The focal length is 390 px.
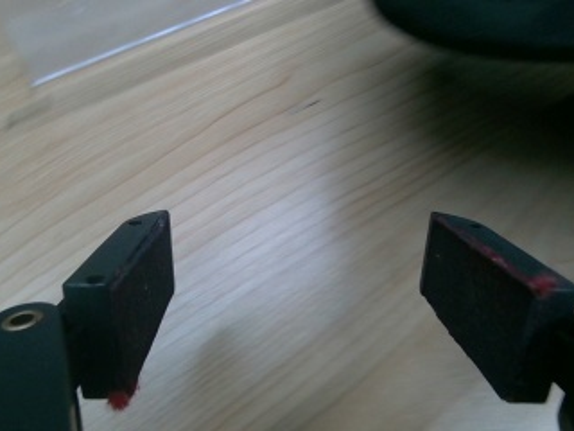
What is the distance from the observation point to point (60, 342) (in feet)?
0.195

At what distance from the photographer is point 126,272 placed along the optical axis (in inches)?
2.90

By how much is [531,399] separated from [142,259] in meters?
0.083

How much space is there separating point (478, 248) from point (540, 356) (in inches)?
0.91

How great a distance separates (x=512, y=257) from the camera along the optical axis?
83mm

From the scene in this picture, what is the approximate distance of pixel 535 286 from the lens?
2.85 inches

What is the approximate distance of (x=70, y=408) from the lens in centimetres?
4.8

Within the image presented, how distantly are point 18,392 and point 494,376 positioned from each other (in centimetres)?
8.6

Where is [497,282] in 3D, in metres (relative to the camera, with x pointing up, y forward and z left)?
(-0.013, 0.081, -0.042)

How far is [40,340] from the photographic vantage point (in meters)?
0.059

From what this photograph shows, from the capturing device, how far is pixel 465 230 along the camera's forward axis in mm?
95

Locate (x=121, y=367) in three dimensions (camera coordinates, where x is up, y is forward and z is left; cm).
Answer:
(-2.9, 7.2, 3.2)

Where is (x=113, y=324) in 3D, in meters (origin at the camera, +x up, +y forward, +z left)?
(-0.020, 0.069, 0.032)

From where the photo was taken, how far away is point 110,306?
0.068 metres

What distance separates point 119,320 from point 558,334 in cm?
8.0

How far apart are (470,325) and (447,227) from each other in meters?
0.023

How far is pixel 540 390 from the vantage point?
0.256 feet

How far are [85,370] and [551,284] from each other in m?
0.088
